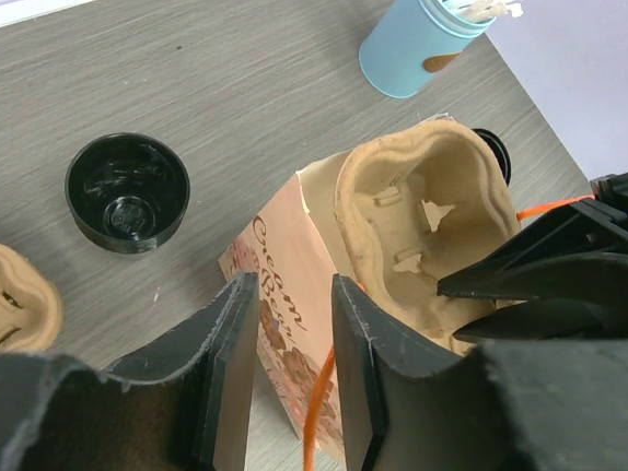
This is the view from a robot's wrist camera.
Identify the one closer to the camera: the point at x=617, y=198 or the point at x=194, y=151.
point at x=617, y=198
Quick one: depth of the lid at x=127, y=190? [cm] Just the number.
39.9
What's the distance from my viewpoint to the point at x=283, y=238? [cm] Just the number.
26.6
